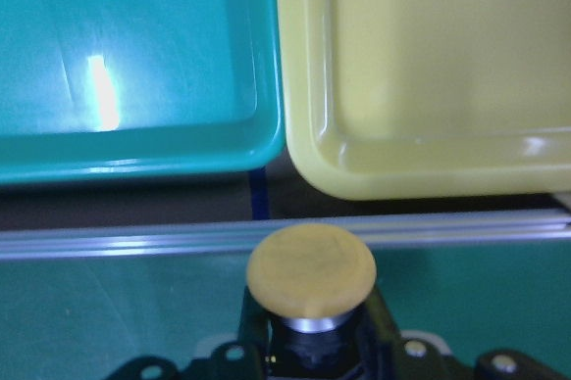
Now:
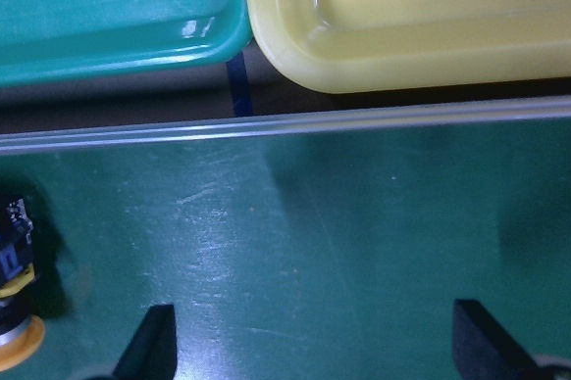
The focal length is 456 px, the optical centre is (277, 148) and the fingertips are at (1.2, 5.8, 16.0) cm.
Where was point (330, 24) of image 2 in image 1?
[342, 136]
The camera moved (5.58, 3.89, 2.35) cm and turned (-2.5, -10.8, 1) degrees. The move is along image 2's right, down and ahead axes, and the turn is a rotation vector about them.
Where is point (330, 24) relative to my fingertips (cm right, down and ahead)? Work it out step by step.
Same point in image 1: (342, 136)
Lens distortion: small
Without the rotation = (342, 136) rotated by (2.5, 10.8, -1) degrees = (433, 113)
Disparity in x = 433 - 330 = 103 px
Pixels from centre = 433 - 277 = 156 px
Depth = (focal length · move right - pixels from centre · move ahead) / disparity = (456 · 5.58 - 156 · 2.35) / 103 = (2544.48 - 366.6) / 103 = 2177.88 / 103 = 21.1 cm
Right of the camera = (x - centre x) · depth / focal length = (330 - 277) · 21.1 / 456 = 2.5 cm
Down from the camera = (y - centre y) · depth / focal length = (24 - 148) · 21.1 / 456 = -5.7 cm
Offset = (right, down, depth) - fingertips = (2.5, -5.7, 21.1) - (1.2, 5.8, 16.0) = (1.3, -11.5, 5.1) cm
If I closed now, would that point be between the fingertips? no
